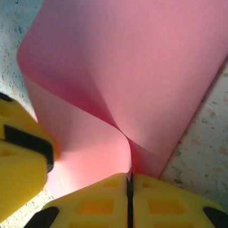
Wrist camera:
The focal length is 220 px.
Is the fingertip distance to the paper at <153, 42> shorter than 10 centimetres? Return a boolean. true
